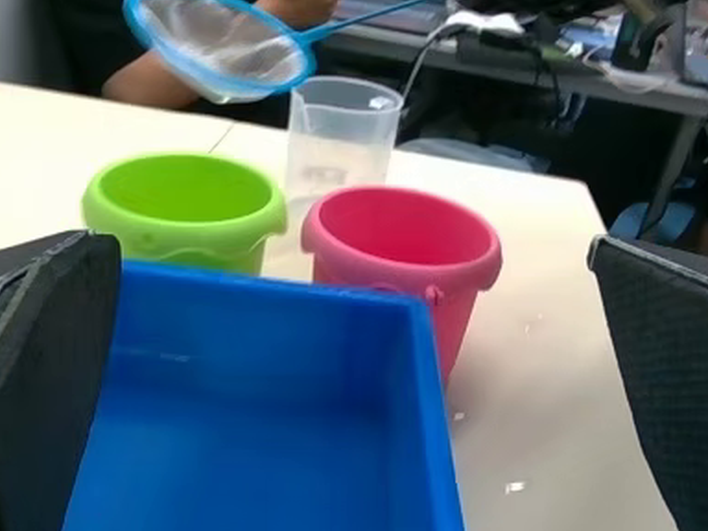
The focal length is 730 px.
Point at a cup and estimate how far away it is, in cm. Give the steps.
Pixel: (343, 120)
Endpoints: (287, 145), (390, 153)
Apparent span = √((390 − 287)² + (153 − 145)²) = 103 px
Real span ≈ 9.0 cm
Distance = focal length × real span / apparent span = 730 × 9.0 / 103 = 63.8 cm
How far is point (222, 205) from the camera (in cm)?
48.5
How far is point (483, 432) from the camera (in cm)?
41.3
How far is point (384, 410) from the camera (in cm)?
37.8
